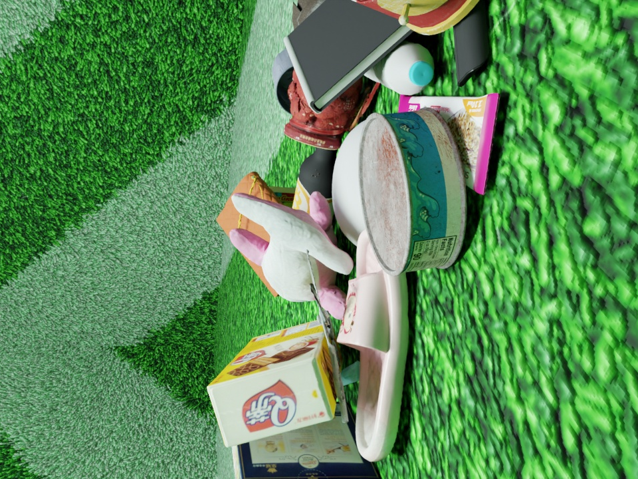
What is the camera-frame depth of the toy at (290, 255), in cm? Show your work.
Edges: (321, 193), (321, 306)
Physical size parallel to the image plane ≈ 13.9 cm
Size in the image = 306 − 193 = 113 px
Focal length ≈ 610 px
Distance = focal length × physical size ÷ size in the image = 610 × 13.9 ÷ 113 = 75.0 cm
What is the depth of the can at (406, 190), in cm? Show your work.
Edges: (403, 112), (423, 269)
Physical size parallel to the image plane ≈ 12.7 cm
Size in the image = √((423 − 403)² + (269 − 112)²) = 158 px
Distance = focal length × physical size ÷ size in the image = 610 × 12.7 ÷ 158 = 49.0 cm
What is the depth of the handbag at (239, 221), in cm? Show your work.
Edges: (218, 215), (278, 294)
Physical size parallel to the image plane ≈ 15.7 cm
Size in the image = √((278 − 218)² + (294 − 215)²) = 99 px
Distance = focal length × physical size ÷ size in the image = 610 × 15.7 ÷ 99 = 96.7 cm
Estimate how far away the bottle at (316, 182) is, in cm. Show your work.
Edges: (318, 148), (308, 212)
Physical size parallel to the image plane ≈ 8.7 cm
Size in the image = √((318 − 308)² + (212 − 148)²) = 65 px
Distance = focal length × physical size ÷ size in the image = 610 × 8.7 ÷ 65 = 81.6 cm
